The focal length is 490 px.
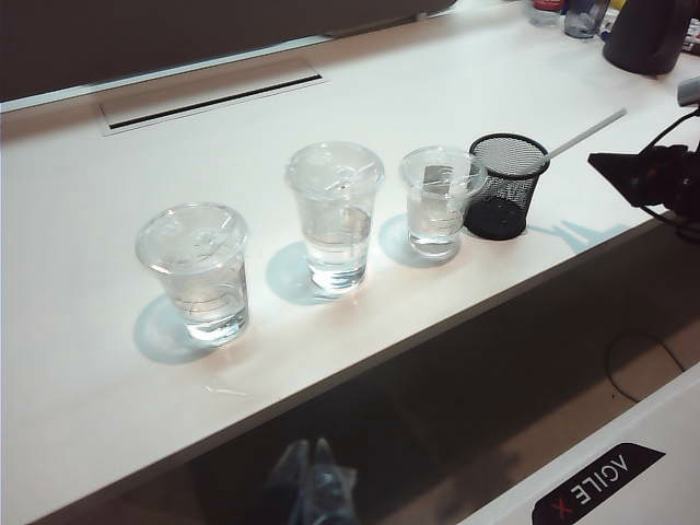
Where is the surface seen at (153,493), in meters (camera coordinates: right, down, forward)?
(-0.451, 0.505, 1.095)

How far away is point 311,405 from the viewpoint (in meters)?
1.250

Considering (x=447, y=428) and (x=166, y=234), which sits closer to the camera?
(x=166, y=234)

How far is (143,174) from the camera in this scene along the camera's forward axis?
2.333ft

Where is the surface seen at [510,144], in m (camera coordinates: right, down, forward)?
(0.185, -0.146, 0.609)

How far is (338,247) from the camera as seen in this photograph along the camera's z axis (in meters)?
0.503

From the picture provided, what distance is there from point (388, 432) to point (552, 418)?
0.410m

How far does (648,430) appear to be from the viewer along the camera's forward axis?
0.453 m

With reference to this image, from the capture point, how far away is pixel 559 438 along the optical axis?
1201 mm

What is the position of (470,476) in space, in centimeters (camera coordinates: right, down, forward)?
(25.3, 48.2, 113.1)

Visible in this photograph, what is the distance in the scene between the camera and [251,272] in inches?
22.88

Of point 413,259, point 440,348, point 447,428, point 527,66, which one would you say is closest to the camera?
point 413,259

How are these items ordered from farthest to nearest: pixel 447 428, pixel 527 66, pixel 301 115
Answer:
pixel 447 428, pixel 527 66, pixel 301 115

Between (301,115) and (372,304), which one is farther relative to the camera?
(301,115)

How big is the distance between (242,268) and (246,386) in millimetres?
114

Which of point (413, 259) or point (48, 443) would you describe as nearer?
point (48, 443)

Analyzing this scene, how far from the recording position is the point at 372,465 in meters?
1.142

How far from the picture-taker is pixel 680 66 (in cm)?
98.3

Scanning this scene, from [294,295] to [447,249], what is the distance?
191 millimetres

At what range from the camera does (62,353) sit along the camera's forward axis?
50.0cm

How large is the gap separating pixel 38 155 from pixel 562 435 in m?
1.215

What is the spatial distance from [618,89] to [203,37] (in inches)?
29.93

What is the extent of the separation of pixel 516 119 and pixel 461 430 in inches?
29.36
